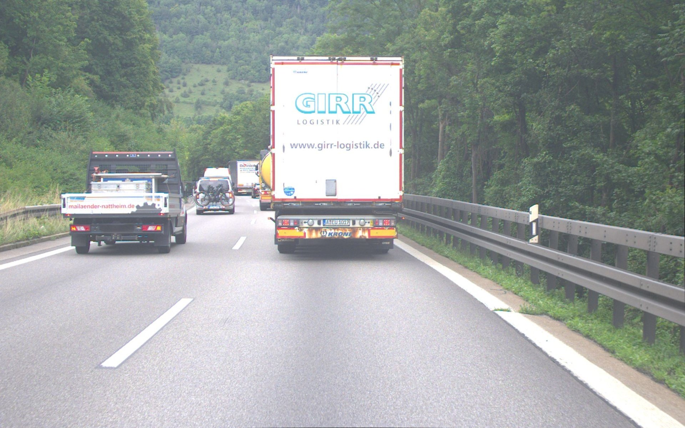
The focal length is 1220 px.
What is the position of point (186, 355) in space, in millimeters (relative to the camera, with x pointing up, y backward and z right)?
(-1276, -10789, -1361)

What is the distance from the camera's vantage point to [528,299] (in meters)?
16.9

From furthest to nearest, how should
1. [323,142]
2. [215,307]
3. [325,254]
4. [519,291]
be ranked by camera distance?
[325,254]
[323,142]
[519,291]
[215,307]

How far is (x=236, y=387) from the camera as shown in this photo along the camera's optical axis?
9052 millimetres

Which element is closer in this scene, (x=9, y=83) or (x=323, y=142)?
(x=323, y=142)

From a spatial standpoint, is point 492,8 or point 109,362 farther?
point 492,8

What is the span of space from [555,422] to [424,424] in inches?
34.1

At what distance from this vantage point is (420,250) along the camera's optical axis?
1040 inches

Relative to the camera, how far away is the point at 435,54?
185 feet

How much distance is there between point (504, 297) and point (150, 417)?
30.1 ft

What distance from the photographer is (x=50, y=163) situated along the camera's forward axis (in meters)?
56.8

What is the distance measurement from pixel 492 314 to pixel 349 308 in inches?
69.2

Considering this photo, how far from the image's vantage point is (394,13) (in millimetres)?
70397

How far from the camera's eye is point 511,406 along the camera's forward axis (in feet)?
27.9

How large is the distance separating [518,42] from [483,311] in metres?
24.6

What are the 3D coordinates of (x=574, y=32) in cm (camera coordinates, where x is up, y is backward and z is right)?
(532, -3687, 708)

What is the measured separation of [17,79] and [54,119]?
1139 centimetres

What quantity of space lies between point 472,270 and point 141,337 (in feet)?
34.5

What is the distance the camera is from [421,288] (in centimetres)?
1769

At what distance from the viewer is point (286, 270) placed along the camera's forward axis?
20.9 meters

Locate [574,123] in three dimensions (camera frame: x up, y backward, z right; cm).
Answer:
(253, -3635, 695)

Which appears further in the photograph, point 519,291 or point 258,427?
point 519,291

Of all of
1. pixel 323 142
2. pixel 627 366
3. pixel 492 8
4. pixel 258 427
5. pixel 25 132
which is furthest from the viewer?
pixel 25 132
